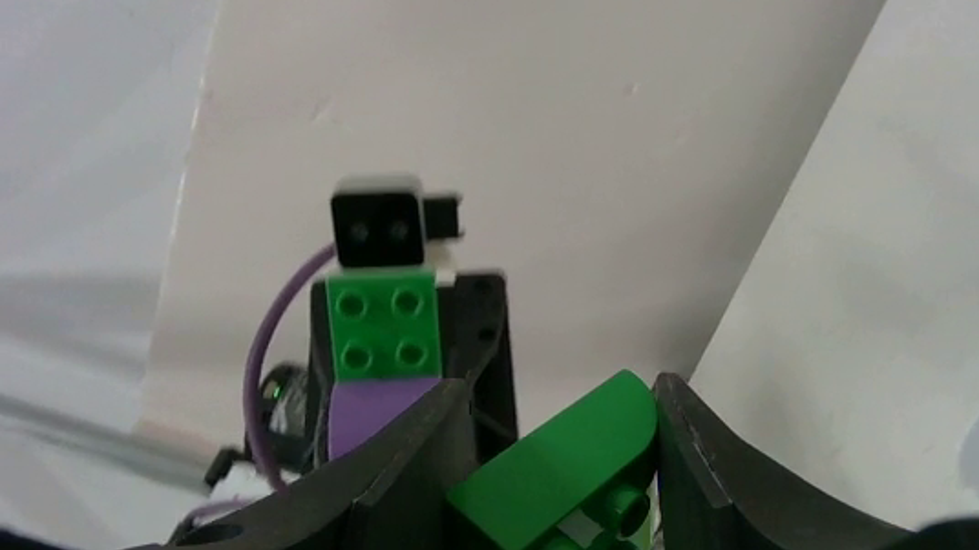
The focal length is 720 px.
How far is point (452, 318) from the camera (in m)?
0.305
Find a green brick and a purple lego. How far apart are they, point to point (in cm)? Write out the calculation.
Green brick: at (384, 309), depth ≈ 21.8 cm
Purple lego: at (368, 404), depth ≈ 21.6 cm
Difference in the image plane ≈ 2.9 cm
Depth difference = 21.8 − 21.6 = 0.2 cm
Distance = √(difference in the image plane² + depth difference²) = √(2.9² + 0.2²) = 2.9 cm
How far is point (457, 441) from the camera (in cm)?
11.9
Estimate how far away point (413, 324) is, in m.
0.220
